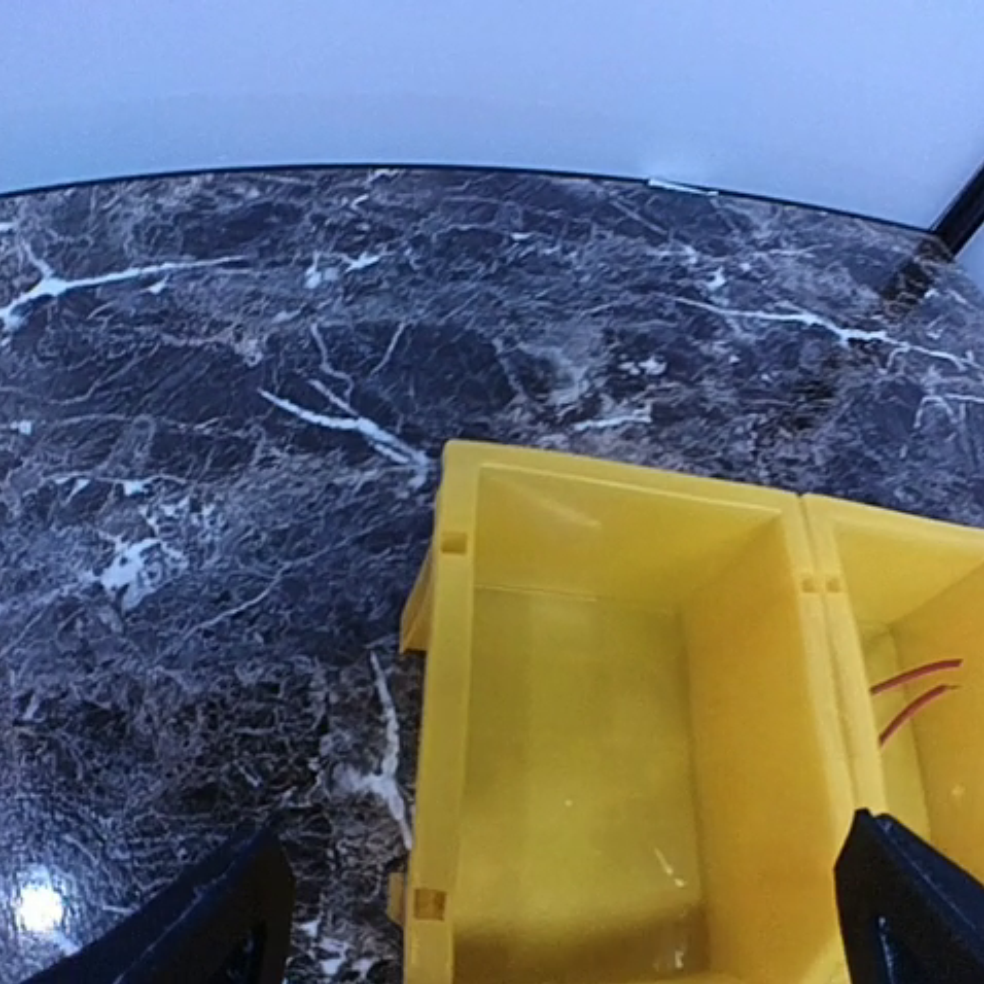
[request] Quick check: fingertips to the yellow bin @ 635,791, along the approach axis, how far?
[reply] 11.0 cm
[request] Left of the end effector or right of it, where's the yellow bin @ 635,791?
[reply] right
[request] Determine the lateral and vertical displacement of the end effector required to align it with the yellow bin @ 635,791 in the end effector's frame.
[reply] right: 2.7 cm and down: 10.4 cm
